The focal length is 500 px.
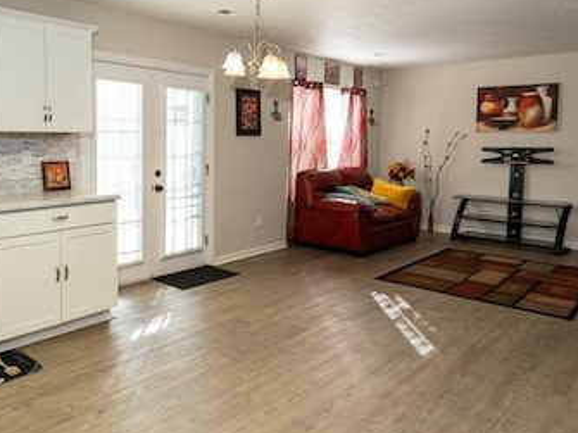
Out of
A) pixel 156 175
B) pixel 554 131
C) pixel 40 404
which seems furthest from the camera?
pixel 554 131

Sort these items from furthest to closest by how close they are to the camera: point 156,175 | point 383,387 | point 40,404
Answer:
point 156,175
point 383,387
point 40,404

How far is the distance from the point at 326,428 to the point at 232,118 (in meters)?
3.61

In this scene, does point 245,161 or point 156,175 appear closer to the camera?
point 156,175

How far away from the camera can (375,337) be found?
376 centimetres

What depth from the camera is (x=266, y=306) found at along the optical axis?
422 cm

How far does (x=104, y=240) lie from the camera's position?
3.51m

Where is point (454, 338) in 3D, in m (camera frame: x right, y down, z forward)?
(1.09, 0.82, 3.84)

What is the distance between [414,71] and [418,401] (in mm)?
6114

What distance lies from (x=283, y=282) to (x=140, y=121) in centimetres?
204

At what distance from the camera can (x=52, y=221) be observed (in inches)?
123

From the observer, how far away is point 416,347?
3.65 m

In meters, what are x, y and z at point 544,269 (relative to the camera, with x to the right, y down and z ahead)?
(2.57, 0.51, 5.90)

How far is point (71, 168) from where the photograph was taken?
3821mm

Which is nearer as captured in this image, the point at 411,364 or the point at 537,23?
the point at 411,364

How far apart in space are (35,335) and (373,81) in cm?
635

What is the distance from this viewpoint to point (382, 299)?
462 cm

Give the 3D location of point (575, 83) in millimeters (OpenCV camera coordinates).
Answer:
(3504, -1717, 6919)

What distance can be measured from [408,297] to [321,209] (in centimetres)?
179

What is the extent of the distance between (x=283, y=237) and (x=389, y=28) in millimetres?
2729

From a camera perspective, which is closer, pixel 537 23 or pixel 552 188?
pixel 537 23

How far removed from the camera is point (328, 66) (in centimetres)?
686

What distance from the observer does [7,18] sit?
2.94 meters
